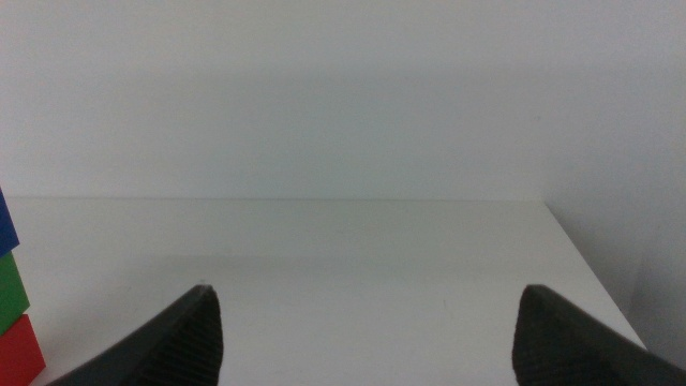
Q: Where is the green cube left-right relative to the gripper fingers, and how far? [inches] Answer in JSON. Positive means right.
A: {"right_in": -9.9}
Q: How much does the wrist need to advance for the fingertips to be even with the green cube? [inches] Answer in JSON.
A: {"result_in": 8.2}
